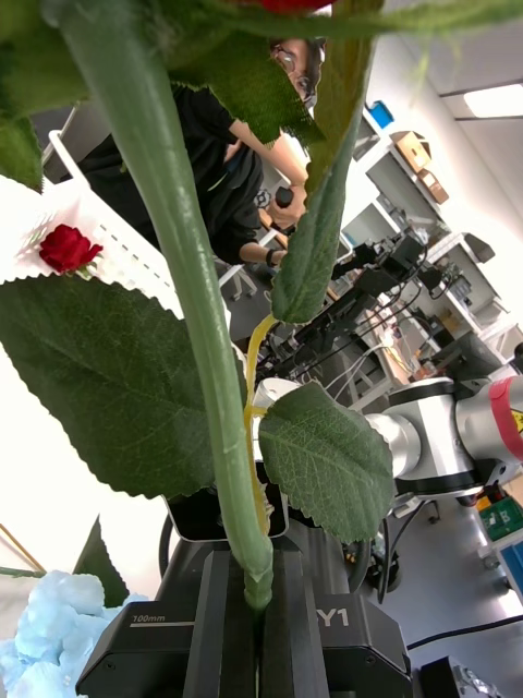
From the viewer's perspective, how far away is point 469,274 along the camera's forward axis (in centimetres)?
474.7

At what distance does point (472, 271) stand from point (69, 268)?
489.1 centimetres

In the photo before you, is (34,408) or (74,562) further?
(34,408)

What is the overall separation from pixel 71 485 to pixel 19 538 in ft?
0.276

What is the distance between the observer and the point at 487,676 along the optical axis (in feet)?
8.394

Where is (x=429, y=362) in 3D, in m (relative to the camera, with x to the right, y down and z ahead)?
(1.266, 0.099, 3.163)

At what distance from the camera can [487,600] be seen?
348.8 centimetres

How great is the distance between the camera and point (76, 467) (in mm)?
508

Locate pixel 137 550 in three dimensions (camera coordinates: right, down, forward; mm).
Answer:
(-143, 237, 501)

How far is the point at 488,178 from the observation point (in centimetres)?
458.2

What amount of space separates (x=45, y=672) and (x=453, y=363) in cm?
316.4

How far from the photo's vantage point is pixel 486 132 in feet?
14.594

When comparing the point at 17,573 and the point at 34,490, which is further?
the point at 34,490

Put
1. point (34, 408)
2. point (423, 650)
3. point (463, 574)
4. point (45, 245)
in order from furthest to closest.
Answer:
point (463, 574) → point (423, 650) → point (45, 245) → point (34, 408)

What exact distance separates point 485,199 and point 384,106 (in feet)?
5.038

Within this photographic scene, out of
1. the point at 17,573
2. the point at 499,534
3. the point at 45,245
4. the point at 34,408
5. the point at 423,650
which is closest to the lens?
the point at 17,573

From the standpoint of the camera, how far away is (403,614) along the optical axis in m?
2.362

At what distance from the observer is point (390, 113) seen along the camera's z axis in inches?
187.85

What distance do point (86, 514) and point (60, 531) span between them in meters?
0.039

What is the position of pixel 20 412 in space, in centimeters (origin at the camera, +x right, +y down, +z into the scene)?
(-28.0, 7.5, 49.7)

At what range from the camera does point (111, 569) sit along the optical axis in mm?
362

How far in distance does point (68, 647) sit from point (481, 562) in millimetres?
4652

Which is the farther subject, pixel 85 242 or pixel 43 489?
pixel 85 242
